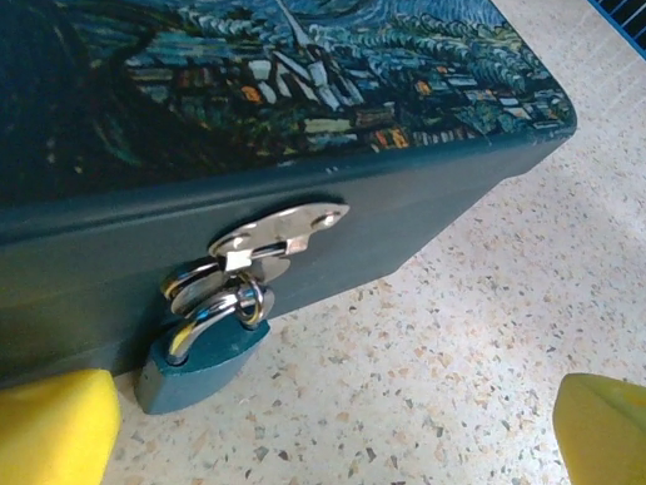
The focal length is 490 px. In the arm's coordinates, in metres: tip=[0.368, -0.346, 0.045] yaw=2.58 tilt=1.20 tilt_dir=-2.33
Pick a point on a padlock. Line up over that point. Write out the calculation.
Padlock: at (197, 357)
Spot straight below the gripper: (270, 438)
Offset right in the picture ≈ -0.026 m
Offset up in the picture ≈ 0.006 m
Picture right, in the arm's axes = (cos(yaw), sin(yaw)) = (cos(2.58), sin(2.58)) = (-0.846, 0.533)
Picture up, in the arm's axes = (-sin(yaw), cos(yaw)) = (-0.533, -0.846)
Move = offset right × picture right + offset up × picture up = -0.026 × (-0.846, 0.533) + 0.006 × (-0.533, -0.846) = (0.019, -0.019) m
Goal = tip + move = (0.368, -0.346) + (0.019, -0.019) = (0.387, -0.365) m
Distance to move = √(0.019² + (-0.019)²) = 0.027 m
Lined up before moving (within 0.02 m)? 0.027 ≥ 0.02, so no
